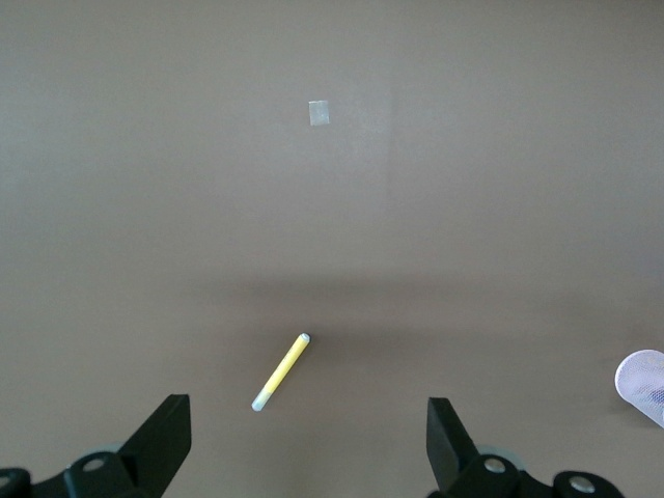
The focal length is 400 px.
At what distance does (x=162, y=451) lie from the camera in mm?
127

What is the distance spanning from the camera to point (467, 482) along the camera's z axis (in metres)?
0.098

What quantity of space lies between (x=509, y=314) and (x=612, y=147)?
0.817ft

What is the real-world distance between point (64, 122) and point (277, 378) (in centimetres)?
44.3

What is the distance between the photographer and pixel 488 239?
20.84 inches

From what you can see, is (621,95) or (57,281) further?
(57,281)

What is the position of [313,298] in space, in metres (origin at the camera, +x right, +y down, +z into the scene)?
(-0.029, 0.061, 0.550)

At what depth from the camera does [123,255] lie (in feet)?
1.805

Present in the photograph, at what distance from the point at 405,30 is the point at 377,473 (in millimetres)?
607

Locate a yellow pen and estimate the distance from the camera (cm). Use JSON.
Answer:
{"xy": [280, 370], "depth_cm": 55.5}

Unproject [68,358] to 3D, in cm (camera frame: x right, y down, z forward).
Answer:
(-38.5, 15.2, 57.6)

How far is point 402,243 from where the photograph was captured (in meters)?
0.534

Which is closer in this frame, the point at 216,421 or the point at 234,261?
the point at 234,261

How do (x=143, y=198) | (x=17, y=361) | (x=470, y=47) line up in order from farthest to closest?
1. (x=17, y=361)
2. (x=143, y=198)
3. (x=470, y=47)

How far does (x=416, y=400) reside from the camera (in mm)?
567

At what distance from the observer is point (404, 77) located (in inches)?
19.76

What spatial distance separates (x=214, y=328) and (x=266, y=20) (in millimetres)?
409

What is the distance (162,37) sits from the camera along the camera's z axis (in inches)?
19.85
